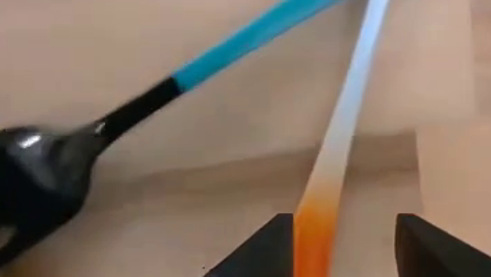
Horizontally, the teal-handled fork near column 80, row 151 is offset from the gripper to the left.
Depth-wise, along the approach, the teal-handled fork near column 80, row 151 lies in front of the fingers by 1.1 cm.
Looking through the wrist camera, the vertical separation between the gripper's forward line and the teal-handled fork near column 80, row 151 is 1.9 cm up.
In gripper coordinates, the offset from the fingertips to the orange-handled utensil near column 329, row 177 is 0.6 cm left, 0.8 cm up and 2.1 cm forward.
